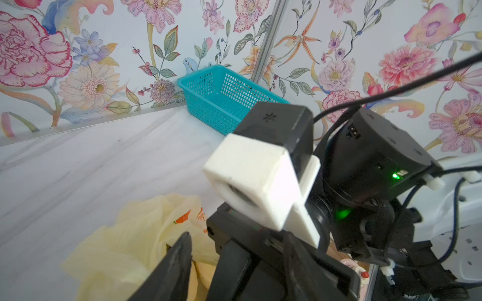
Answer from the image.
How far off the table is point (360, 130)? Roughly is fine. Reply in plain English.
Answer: Its height is 32 centimeters.
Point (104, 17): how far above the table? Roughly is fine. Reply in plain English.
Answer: Its height is 22 centimeters.
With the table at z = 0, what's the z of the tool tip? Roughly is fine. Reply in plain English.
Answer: The drop is 27 centimeters.
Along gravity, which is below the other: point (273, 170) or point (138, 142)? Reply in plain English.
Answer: Point (138, 142) is lower.
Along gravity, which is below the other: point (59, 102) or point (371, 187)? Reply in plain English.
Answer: It's point (59, 102).
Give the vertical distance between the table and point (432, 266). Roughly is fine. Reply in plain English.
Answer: It's 12 centimeters up.
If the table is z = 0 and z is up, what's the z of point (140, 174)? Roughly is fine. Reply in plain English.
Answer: It's 0 centimeters up.
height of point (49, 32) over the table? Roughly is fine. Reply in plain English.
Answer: It's 18 centimeters up.
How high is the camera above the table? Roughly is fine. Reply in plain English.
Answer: The camera is at 37 centimeters.
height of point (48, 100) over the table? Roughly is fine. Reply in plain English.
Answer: Its height is 5 centimeters.
